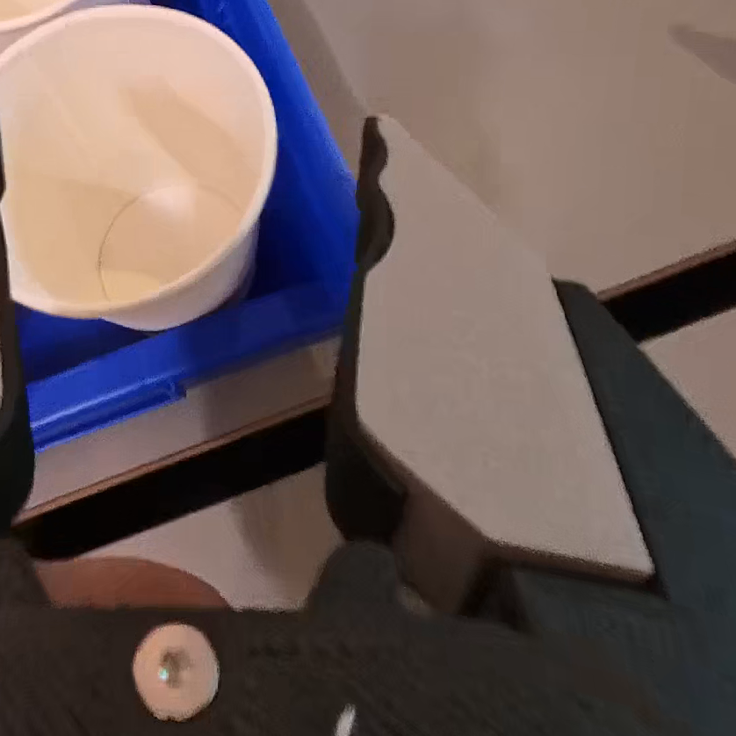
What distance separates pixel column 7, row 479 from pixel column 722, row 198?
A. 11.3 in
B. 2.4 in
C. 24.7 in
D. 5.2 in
A

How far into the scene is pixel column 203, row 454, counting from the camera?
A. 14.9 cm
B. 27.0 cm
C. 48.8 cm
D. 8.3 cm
B

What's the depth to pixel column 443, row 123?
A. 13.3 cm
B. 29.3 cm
B

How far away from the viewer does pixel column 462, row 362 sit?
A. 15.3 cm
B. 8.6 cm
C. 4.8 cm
B

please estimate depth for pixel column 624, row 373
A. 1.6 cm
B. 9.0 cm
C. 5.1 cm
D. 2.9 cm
B

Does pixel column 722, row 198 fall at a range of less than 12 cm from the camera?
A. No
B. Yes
A

